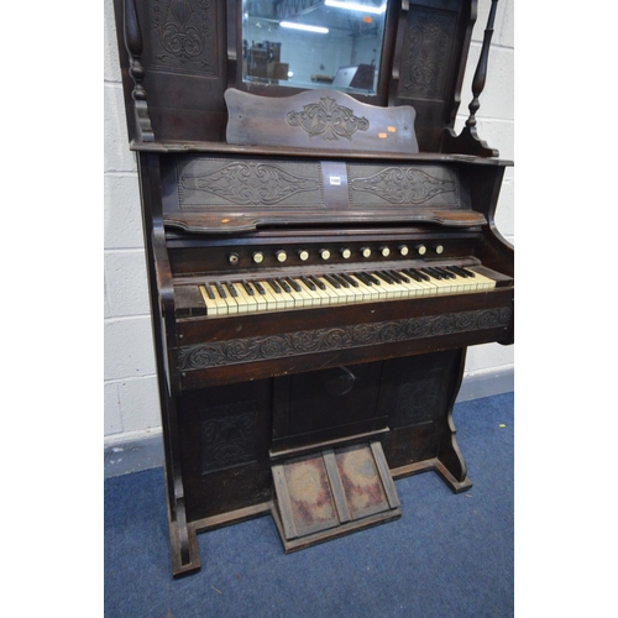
How far does the wooden leg @ (x=451, y=448) lie from the point of view of this shot?
A) 12.3 ft
B) 6.5 ft
B
distance the organ keyboard @ (x=338, y=287) and the wooden moulding @ (x=319, y=121)
A) 3.4 ft
B) 13.2 ft
C) 1.7 ft
D) 6.7 ft
C
Depth of the row of stop knobs from the viewer?
A) 5.0 ft
B) 10.5 ft
A
What depth does the camera see the organ keyboard @ (x=338, y=287) at?
A) 4.5 ft
B) 3.1 ft
A
Depth to the wooden moulding @ (x=319, y=121), please.
A) 5.0 ft
B) 8.3 ft
A
Please report the distance between the lens and the surface at (x=415, y=186).
A) 11.1 ft
B) 3.6 ft
C) 7.7 ft
D) 5.3 ft
D
Where along the depth axis is the surface at (x=258, y=528), counting from the camera?
A) 5.8 ft
B) 9.6 ft
A
The surface at (x=350, y=428) — depth?
A) 2.5 ft
B) 6.0 ft
C) 3.9 ft
B
